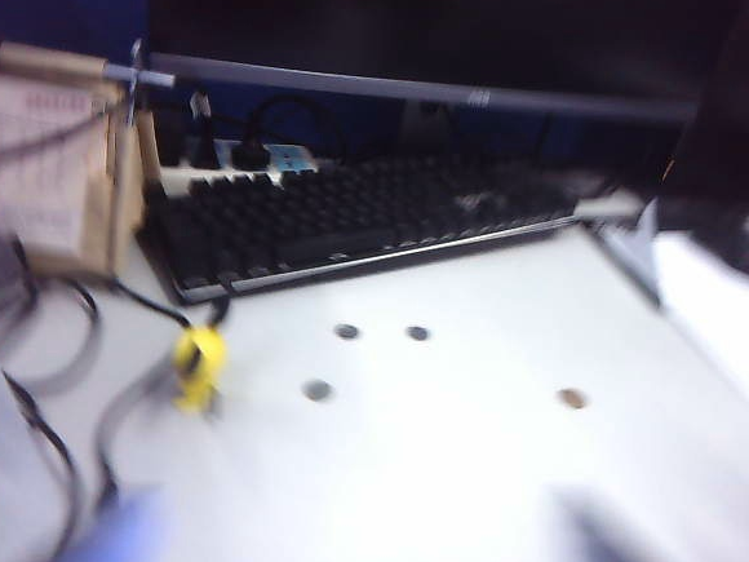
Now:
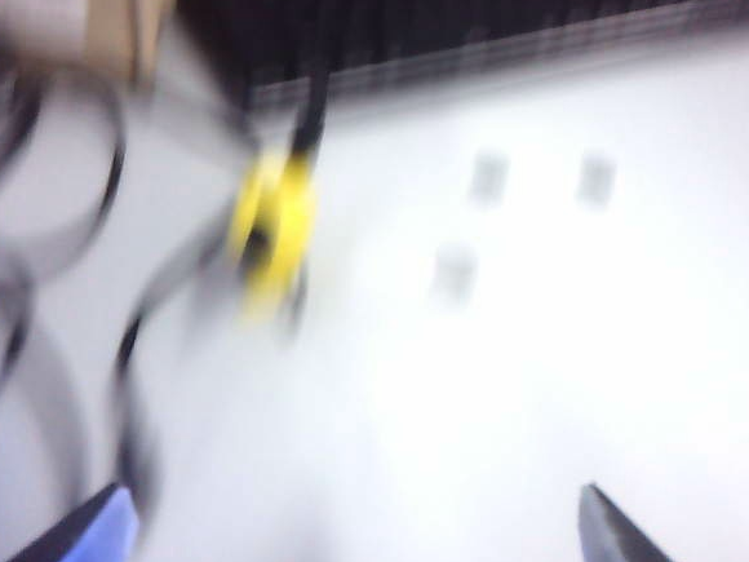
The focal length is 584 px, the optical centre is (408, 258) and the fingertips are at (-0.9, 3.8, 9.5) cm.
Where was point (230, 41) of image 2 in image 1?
[173, 262]
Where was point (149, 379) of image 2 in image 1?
[119, 454]
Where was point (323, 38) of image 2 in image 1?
[235, 258]
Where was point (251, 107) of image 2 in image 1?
[184, 301]
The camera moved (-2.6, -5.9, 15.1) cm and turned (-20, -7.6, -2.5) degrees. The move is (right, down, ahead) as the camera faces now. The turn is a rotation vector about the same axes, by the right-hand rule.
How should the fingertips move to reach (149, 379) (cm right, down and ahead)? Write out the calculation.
Match in image 1: (119, 454)
Lens distortion: small
With the camera's turn undone = (119, 454) rotated by (20, 7.6, 2.5) degrees = (218, 229)
Shift in y = 229 - 379 = -150 px
Pixels from centre = 229 - 258 = -29 px
Depth = (focal length * move down - pixels from centre * move ahead) / shift = (584 * (-5.9) - (-29) * 15.1) / (-150) = (-3445.6 - (-437.9)) / (-150) = -3007.7 / (-150) = 20.1 cm
Right of the camera = (x - centre x) * depth / focal length = (149 - 408) * 20.1 / 584 = -8.9 cm
Down from the camera = (y - centre y) * depth / focal length = (379 - 258) * 20.1 / 584 = 4.2 cm
Offset = (right, down, depth) - fingertips = (-8.9, 4.2, 20.1) - (-0.9, 3.8, 9.5) = (-8.0, 0.4, 10.6) cm
Would closing now pinch that exact spot? no
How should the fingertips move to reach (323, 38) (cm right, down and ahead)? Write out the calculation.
Match in image 1: (235, 258)
Lens distortion: small
With the camera's turn undone = (235, 258) rotated by (20, 7.6, 2.5) degrees = (314, 42)
Shift in x = 314 - 323 = -9 px, too small to triangulate
Depth ≈ 29.8 cm
Right of the camera = (x - centre x) * depth / focal length = (323 - 408) * 29.8 / 584 = -4.3 cm
Down from the camera = (y - centre y) * depth / focal length = (38 - 258) * 29.8 / 584 = -11.2 cm
Offset = (right, down, depth) - fingertips = (-4.3, -11.2, 29.8) - (-0.9, 3.8, 9.5) = (-3.4, -15.0, 20.3) cm
Would closing now pinch that exact spot? no
